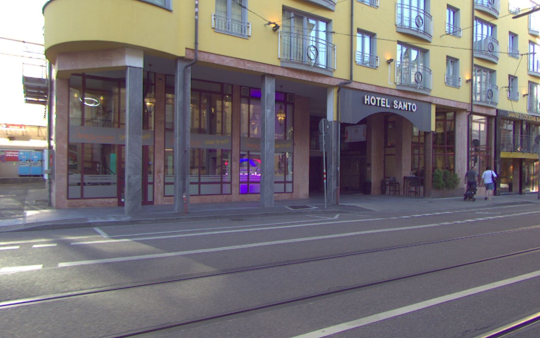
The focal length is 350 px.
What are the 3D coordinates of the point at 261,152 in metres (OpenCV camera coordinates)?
(-0.34, -0.59, 13.55)

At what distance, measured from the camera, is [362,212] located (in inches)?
423

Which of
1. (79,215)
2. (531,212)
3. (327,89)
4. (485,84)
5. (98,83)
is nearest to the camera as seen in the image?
(79,215)

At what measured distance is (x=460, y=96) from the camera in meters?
21.2

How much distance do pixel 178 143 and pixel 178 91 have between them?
1.68m

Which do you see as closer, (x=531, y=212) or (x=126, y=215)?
(x=126, y=215)

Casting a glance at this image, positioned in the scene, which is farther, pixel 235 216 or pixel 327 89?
pixel 327 89

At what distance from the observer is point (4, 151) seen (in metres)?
25.3

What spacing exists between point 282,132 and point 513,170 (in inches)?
715

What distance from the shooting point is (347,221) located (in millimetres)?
8661

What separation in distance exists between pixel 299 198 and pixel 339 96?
4922 millimetres

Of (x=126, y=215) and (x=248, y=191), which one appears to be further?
(x=248, y=191)

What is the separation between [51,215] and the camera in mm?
7925

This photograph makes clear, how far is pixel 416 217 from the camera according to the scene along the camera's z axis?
1007 centimetres

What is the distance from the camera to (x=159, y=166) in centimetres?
1407

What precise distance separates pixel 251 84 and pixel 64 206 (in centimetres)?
1166

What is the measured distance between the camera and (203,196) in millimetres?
12180

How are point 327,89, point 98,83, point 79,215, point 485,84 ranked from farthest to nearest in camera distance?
point 485,84 → point 98,83 → point 327,89 → point 79,215

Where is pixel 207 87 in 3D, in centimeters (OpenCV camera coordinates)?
(-330, -408, 1821)

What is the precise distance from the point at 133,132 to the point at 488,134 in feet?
72.9

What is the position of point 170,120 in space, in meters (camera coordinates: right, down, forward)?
(-4.07, -1.91, 14.25)

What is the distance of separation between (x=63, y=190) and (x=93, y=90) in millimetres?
6524

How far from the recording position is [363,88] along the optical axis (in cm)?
1659
